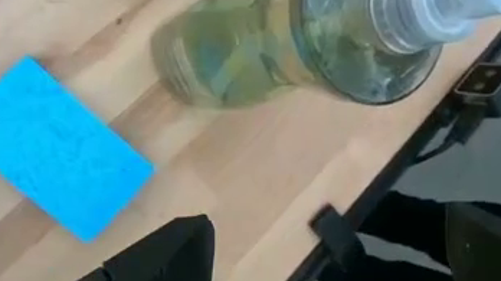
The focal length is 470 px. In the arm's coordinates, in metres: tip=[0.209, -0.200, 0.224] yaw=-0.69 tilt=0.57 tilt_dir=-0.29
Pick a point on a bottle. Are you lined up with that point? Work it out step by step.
Bottle: at (307, 19)
Going straight down, the gripper lands at: (122, 128)
Gap right in the image: about 0.020 m
Gap up in the image: about 0.051 m
Image right, in the arm's axes = (cos(yaw), sin(yaw)) = (cos(-0.69), sin(-0.69)) = (0.771, -0.637)
Image up, in the arm's axes = (-sin(yaw), cos(yaw)) = (0.637, 0.771)
Move = gap right * image right + gap up * image up = 0.020 * (0.771, -0.637) + 0.051 * (0.637, 0.771) = (0.048, 0.027) m
Target = tip + move = (0.209, -0.200) + (0.048, 0.027) = (0.257, -0.173) m
Length of the move = sqrt(0.048^2 + 0.027^2) = 0.055 m
Lined up (within 0.02 m)? 0.055 >= 0.02, so no
